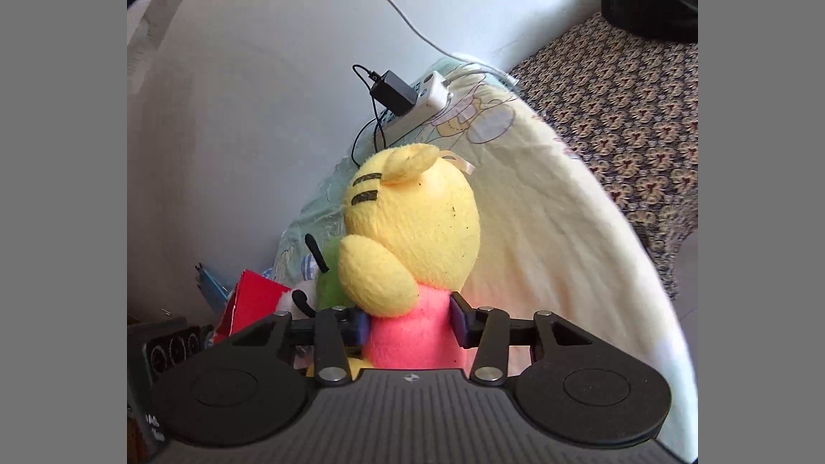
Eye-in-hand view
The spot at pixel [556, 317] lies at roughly 7.9 cm from the camera.
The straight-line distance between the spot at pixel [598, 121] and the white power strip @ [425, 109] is 26.9 cm.
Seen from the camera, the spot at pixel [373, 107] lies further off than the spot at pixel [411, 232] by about 47.3 cm.
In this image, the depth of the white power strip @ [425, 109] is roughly 37.9 cm.
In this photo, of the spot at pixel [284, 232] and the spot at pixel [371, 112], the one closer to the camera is the spot at pixel [371, 112].
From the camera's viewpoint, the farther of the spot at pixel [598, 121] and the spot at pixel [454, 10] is the spot at pixel [454, 10].
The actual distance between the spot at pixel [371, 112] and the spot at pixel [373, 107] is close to 1.2 cm.
